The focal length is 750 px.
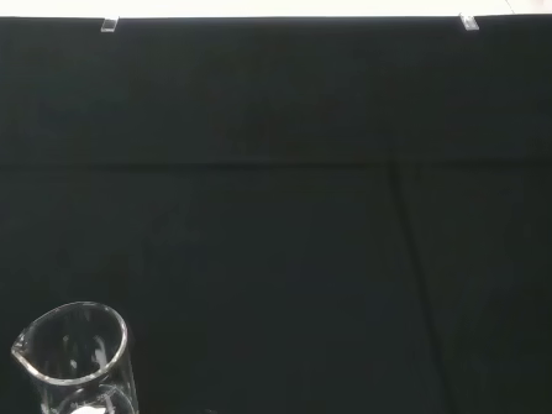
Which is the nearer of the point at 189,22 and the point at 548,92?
the point at 548,92

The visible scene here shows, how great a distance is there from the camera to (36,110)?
869mm

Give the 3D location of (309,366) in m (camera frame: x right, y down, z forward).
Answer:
(0.027, 0.127, 0.604)

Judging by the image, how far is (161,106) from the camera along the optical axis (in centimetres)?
87.7

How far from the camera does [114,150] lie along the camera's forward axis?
0.814 metres

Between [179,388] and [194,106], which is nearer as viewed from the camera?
[179,388]

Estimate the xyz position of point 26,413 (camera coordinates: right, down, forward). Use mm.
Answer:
(-185, 153, 573)

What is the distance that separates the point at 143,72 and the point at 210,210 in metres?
0.274

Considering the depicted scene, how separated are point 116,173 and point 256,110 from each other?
18.4cm

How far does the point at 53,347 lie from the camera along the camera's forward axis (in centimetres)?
53.4

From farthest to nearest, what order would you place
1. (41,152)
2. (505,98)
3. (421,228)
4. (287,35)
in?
(287,35) > (505,98) > (41,152) > (421,228)

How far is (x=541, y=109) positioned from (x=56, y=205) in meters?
0.554

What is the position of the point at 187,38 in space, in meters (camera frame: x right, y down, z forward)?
(-0.118, -0.223, 0.997)

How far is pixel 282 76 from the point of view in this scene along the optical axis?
0.930 metres

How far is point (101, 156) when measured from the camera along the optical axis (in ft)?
2.646

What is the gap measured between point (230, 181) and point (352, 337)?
23.1 centimetres

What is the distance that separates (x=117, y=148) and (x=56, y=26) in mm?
297

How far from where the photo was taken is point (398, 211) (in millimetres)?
742

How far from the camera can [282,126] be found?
2.787ft

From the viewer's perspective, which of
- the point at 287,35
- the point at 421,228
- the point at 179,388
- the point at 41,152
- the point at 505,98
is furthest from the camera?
the point at 287,35

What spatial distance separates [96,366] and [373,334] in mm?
224

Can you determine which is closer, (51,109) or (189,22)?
(51,109)

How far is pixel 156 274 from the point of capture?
67.7cm
